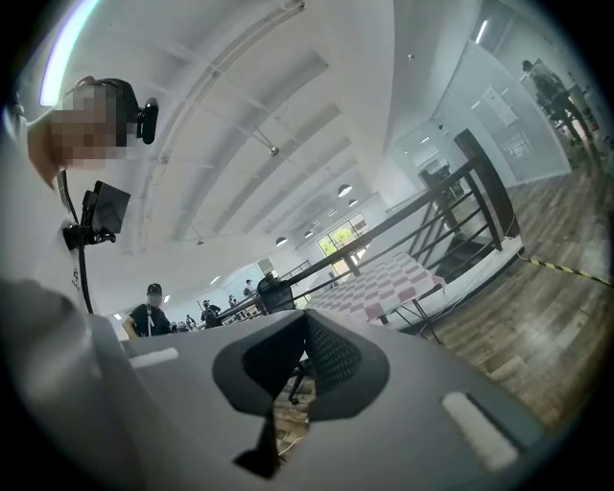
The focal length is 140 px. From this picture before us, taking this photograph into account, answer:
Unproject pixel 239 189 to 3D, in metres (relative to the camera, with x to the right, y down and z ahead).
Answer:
(-2.149, -1.707, 4.212)

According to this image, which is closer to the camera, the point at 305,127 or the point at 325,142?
the point at 305,127

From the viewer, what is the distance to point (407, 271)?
0.803 m

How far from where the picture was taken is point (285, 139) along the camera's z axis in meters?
3.441

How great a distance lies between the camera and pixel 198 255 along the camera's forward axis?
5.023 m

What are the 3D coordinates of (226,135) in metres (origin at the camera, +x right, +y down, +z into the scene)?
(-1.722, -2.311, 2.460)

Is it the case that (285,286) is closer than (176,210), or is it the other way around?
(285,286)

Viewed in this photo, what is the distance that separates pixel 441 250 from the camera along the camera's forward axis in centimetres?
222.1

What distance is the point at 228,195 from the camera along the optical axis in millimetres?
4145

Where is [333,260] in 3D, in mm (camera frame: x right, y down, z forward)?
(284, 187, 1536)

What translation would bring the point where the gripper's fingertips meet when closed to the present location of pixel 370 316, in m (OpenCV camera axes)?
(0.369, 0.368, 0.626)

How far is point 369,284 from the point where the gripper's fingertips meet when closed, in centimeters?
107.8

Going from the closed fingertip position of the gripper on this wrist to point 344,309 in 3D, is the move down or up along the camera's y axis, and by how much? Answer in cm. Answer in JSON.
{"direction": "down", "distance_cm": 39.9}

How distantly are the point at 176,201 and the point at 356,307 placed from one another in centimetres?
462.1

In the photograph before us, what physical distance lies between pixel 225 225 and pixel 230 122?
3875 mm

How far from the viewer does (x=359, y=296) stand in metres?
0.957

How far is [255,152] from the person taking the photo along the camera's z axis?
11.095 feet

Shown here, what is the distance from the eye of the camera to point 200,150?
2.367 meters

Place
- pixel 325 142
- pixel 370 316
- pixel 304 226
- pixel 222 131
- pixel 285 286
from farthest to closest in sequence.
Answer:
pixel 304 226
pixel 325 142
pixel 222 131
pixel 285 286
pixel 370 316

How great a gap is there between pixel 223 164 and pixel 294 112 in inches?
82.14

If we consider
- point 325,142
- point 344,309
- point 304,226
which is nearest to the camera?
point 344,309

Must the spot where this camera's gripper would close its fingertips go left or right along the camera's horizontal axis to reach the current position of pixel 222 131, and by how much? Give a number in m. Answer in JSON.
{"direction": "left", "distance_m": 1.760}

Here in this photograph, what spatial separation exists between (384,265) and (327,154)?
16.434 ft

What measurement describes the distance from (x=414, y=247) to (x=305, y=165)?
4.287m

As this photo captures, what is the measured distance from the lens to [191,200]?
3.349m

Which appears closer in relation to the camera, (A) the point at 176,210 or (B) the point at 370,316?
(B) the point at 370,316

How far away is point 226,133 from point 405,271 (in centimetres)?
378.3
